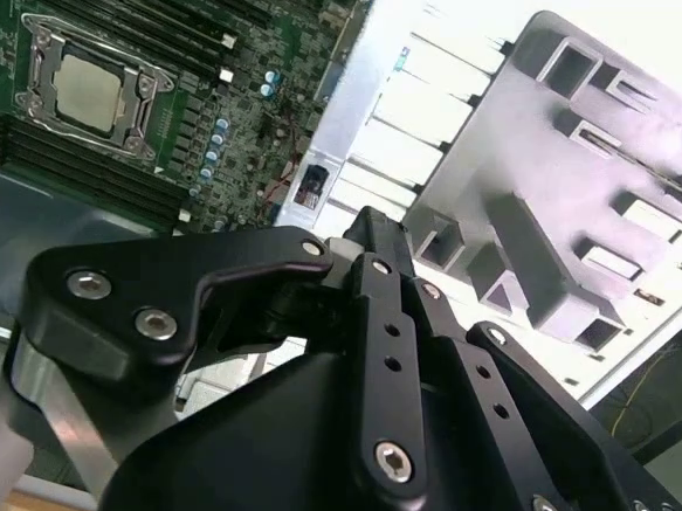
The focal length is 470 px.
Looking at this photo, what's the depth of the point at <198, 343>?
A. 9.7 centimeters B. 15.2 centimeters C. 24.0 centimeters
Answer:
A
Relative to the camera, is the point at <57, 206> nearer than the point at <394, 303>?
A. No B. Yes
Answer:
A
Depth to the point at <297, 288>, please.
A. 5.7 centimeters B. 11.0 centimeters C. 2.9 centimeters D. 1.5 centimeters
Answer:
B
